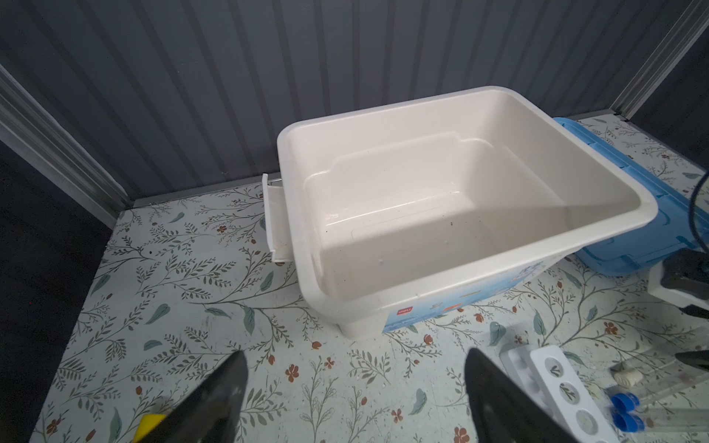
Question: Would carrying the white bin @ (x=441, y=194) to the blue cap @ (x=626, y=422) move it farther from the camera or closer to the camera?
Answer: closer

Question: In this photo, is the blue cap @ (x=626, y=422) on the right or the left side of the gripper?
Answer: right

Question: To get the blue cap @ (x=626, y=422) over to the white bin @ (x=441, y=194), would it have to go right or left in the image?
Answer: left

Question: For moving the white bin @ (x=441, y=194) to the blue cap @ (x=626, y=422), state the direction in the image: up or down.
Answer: down

